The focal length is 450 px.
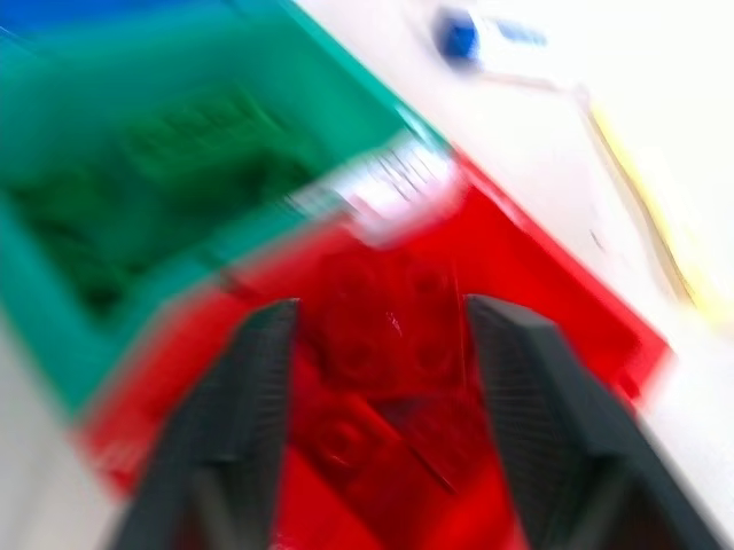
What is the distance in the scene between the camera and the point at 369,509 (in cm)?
14.7

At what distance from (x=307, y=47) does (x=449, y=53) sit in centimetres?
19.6

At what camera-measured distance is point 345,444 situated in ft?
0.511

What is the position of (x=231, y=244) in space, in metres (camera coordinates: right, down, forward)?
(-0.040, -0.009, 0.140)

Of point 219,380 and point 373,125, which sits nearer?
point 219,380

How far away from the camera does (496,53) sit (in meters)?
0.364

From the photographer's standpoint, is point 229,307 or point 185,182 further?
point 185,182

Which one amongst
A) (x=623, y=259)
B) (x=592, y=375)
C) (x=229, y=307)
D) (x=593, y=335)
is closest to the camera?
(x=592, y=375)

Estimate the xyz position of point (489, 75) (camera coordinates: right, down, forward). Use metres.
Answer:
(0.106, -0.167, 0.376)

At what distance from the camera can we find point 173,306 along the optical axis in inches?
4.91

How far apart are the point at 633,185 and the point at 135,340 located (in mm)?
346

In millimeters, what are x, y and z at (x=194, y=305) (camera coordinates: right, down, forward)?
(-46, 8, 125)

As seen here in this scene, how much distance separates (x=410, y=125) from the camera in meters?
0.199

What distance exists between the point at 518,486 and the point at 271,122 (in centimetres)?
18.8

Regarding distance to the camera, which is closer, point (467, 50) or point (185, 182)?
point (185, 182)

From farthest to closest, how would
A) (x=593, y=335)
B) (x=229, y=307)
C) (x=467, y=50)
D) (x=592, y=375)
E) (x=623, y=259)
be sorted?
(x=467, y=50)
(x=623, y=259)
(x=593, y=335)
(x=229, y=307)
(x=592, y=375)

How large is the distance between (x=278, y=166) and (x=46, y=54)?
0.317 ft

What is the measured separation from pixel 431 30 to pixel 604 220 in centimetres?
22.1

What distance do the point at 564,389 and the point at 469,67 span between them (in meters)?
0.362

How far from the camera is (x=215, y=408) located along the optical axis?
64 mm

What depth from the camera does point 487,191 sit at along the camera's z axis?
190mm

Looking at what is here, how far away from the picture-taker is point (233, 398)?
65 millimetres

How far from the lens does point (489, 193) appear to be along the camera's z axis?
7.46 inches
